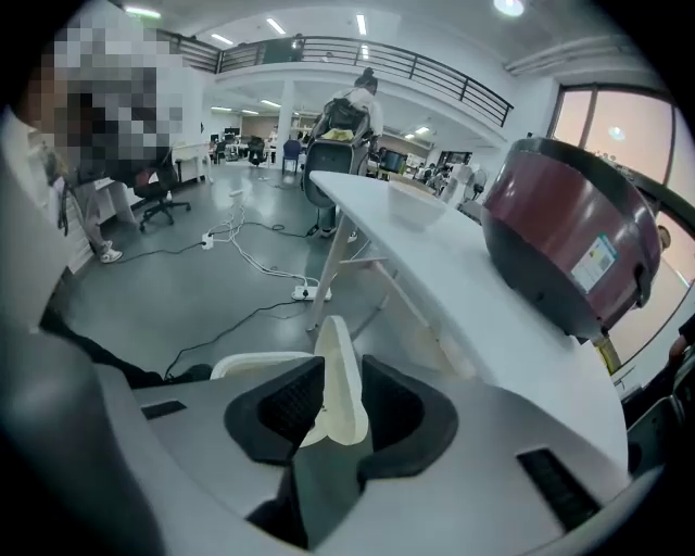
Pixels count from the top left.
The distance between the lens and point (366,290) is 3.9 feet.
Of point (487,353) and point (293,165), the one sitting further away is point (293,165).
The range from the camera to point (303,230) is 5.3 feet.
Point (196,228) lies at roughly 4.2 feet from the camera.
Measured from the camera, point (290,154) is 11.1 feet away.
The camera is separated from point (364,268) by 2.2 feet.
